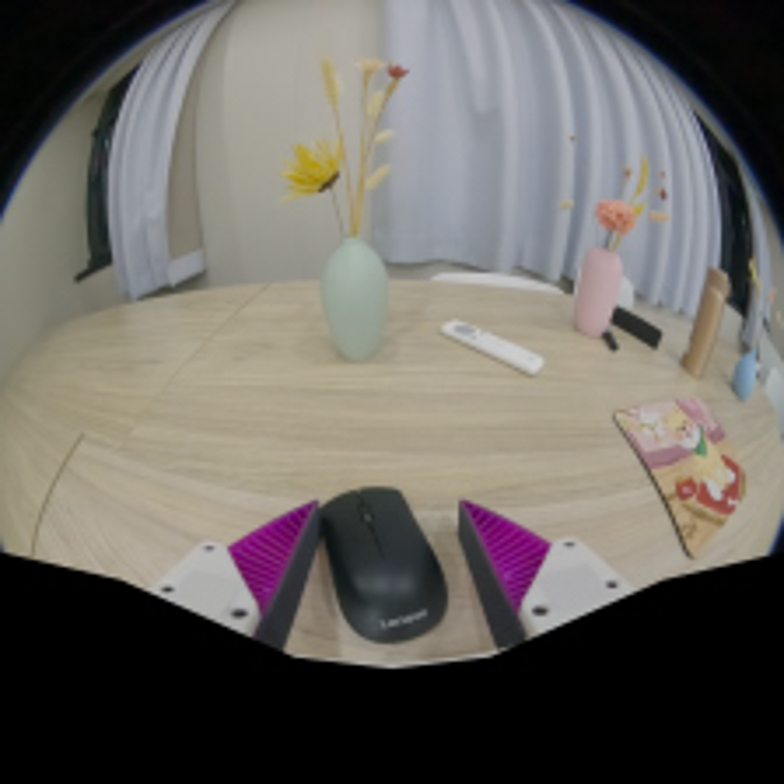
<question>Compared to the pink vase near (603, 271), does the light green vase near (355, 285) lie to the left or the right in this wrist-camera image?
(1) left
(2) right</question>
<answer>1</answer>
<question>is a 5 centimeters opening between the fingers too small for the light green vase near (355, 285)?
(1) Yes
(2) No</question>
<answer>1</answer>
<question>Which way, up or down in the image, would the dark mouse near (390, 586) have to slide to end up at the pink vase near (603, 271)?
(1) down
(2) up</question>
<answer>2</answer>
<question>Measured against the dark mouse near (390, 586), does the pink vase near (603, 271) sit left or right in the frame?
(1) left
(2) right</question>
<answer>2</answer>
